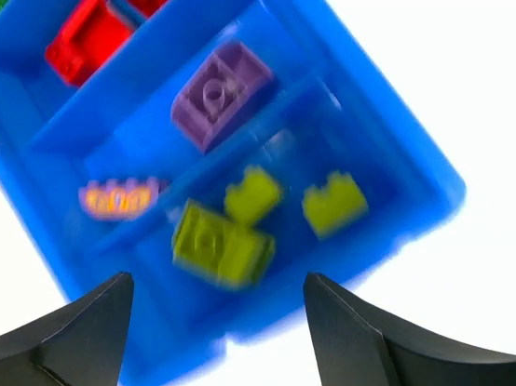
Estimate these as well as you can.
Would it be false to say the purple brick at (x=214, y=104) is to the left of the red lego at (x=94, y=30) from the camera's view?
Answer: yes
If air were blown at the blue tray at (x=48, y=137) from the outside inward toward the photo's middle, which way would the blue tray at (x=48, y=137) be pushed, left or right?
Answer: right
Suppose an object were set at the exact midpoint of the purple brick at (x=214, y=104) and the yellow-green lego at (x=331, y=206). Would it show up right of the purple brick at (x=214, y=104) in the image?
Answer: yes
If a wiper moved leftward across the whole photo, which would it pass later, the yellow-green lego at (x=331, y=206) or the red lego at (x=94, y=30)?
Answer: the red lego
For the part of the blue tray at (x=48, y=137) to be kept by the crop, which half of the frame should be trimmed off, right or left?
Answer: right
